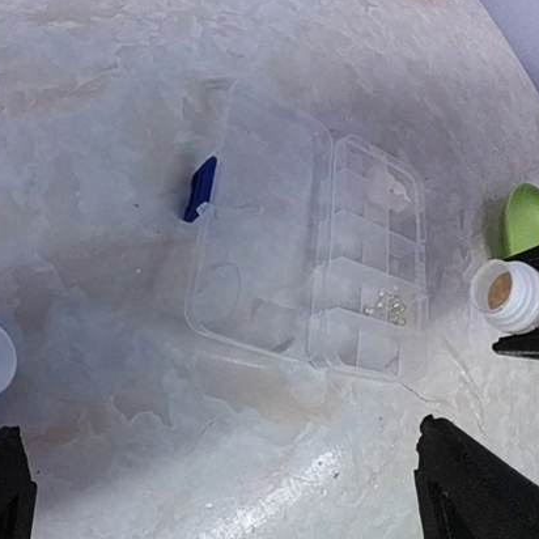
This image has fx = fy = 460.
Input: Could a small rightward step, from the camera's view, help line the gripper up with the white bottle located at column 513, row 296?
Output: yes
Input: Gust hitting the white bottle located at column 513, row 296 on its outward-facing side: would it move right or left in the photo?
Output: left
